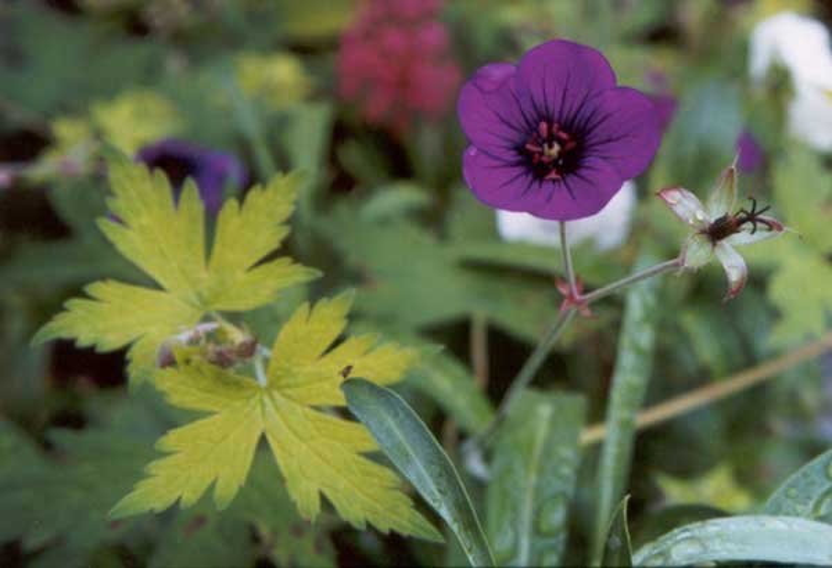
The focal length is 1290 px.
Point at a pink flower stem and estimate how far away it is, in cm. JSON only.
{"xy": [555, 334], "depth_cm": 23.3}
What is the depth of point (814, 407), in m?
0.36
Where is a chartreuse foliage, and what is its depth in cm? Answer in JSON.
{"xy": [235, 388], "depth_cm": 22.2}
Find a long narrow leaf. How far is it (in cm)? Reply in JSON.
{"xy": [626, 398], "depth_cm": 27.8}
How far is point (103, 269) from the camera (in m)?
0.32
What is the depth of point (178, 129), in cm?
37.2
